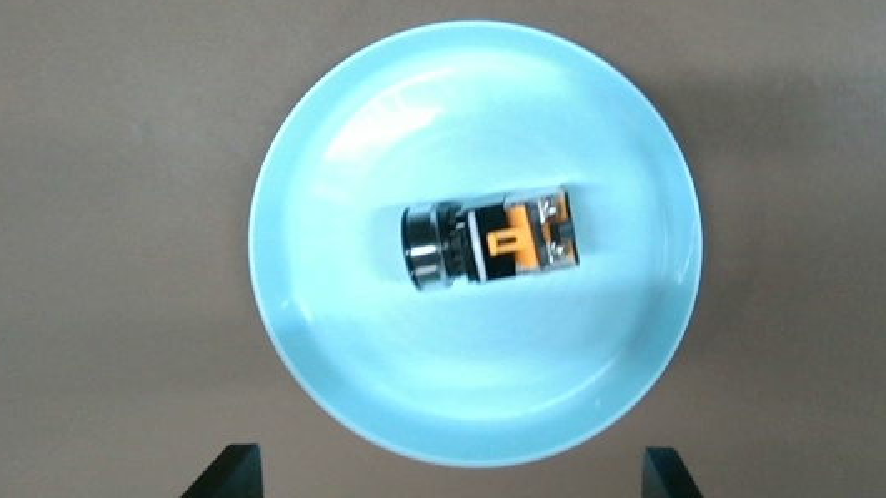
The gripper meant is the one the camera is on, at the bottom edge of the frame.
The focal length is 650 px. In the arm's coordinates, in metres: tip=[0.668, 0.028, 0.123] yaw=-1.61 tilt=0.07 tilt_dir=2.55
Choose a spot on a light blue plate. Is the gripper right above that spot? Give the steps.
Light blue plate: pixel (493, 373)
Spot straight below the gripper: (479, 340)
Error right in the picture ≈ 0.007 m
Error up in the picture ≈ -0.016 m
Picture right, in the arm's axes = (cos(yaw), sin(yaw)) = (cos(-1.61), sin(-1.61)) = (-0.039, -0.999)
Picture up, in the arm's axes = (-sin(yaw), cos(yaw)) = (0.999, -0.039)
Move = error right × picture right + error up × picture up = 0.007 × (-0.039, -0.999) + (-0.016) × (0.999, -0.039) = (-0.016, -0.006) m
New position = tip + move = (0.668, 0.028) + (-0.016, -0.006) = (0.652, 0.022) m
Length of the move = √((-0.016)² + (-0.006)²) = 0.017 m
Lined up (within 0.02 m)? 0.017 < 0.02, so yes
